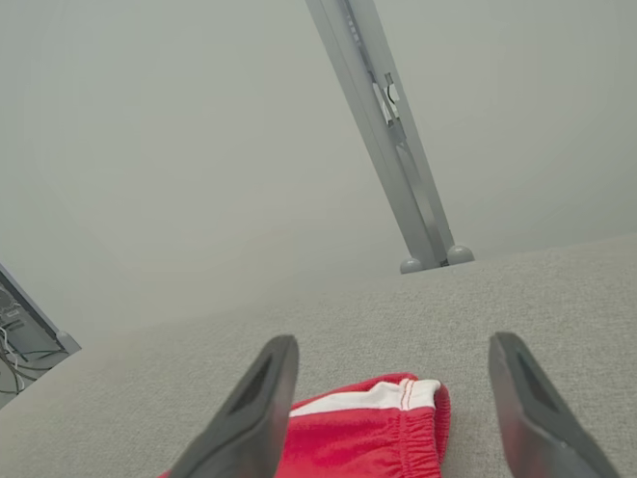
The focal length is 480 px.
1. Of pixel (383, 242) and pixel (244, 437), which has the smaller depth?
pixel (244, 437)
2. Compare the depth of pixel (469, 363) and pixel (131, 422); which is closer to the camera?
pixel (469, 363)
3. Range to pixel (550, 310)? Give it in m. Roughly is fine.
0.29 m
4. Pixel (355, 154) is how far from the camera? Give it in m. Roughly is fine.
0.69 m
